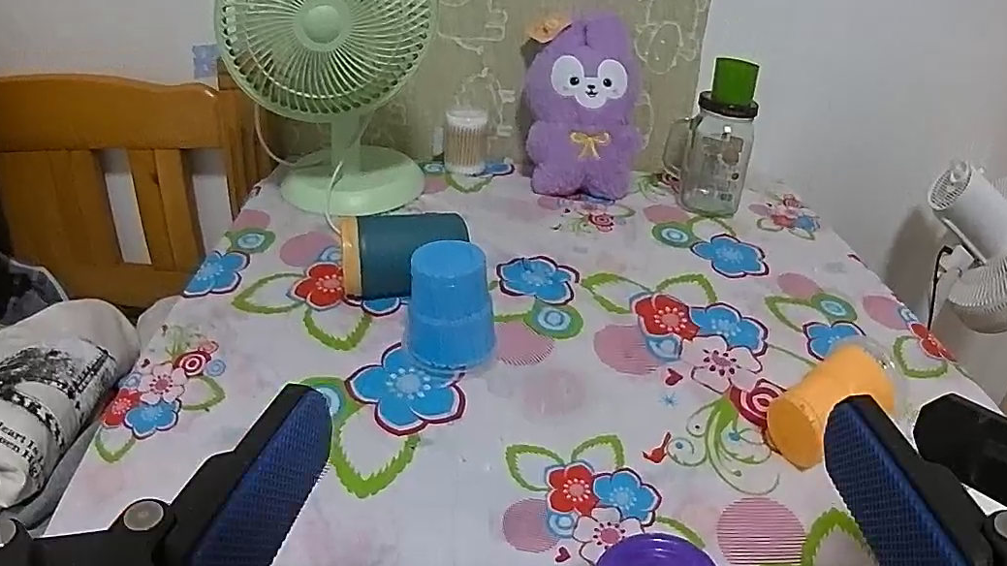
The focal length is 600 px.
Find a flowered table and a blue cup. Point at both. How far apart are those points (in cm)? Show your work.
Flowered table: at (597, 417), depth ≈ 39.6 cm
Blue cup: at (450, 304), depth ≈ 39.8 cm
Offset across the image ≈ 12.7 cm
Depth offset = 39.8 - 39.6 = 0.2 cm
Distance = sqrt(offset across the image^2 + depth offset^2) = sqrt(12.7^2 + 0.2^2) = 12.7 cm
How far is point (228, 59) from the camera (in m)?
0.49
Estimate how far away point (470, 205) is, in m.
0.67
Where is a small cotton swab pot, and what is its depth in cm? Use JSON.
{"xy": [465, 141], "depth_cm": 73.9}
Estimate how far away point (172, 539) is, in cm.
6.1
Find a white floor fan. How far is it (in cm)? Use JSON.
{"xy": [1004, 246], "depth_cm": 76.0}
